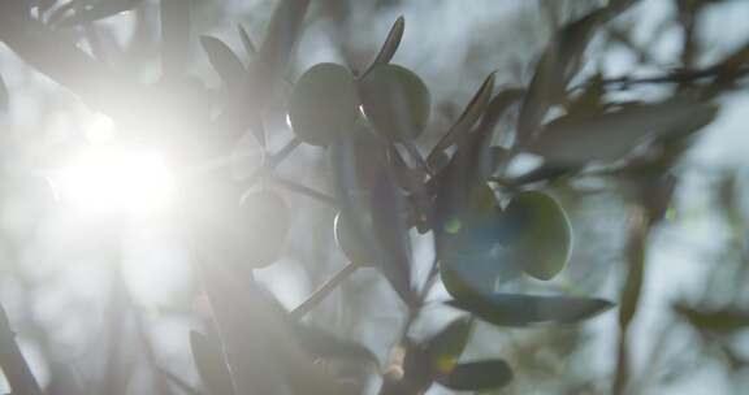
- Set the gripper width for the green olive near <537, 234>: how wide is it?
- Around 17mm
